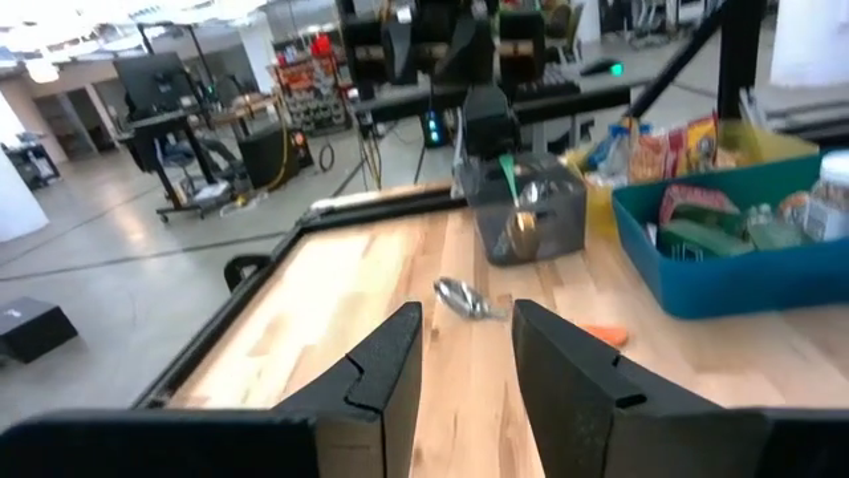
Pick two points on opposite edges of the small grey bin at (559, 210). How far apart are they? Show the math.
True size ≈ 13.0 cm
Edge pixels: (474, 214), (585, 201)
Apparent size = √((585 - 474)² + (214 - 201)²) = 112 px
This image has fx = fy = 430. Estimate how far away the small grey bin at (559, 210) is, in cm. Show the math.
Depth = focal length · true size / apparent size = 430 · 13.0 / 112 = 49.9 cm
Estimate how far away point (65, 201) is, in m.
5.41
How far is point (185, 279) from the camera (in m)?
3.11
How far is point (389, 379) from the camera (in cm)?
6.7
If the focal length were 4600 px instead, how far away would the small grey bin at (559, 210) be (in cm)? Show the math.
Depth = focal length · true size / apparent size = 4600 · 13.0 / 112 = 533.9 cm
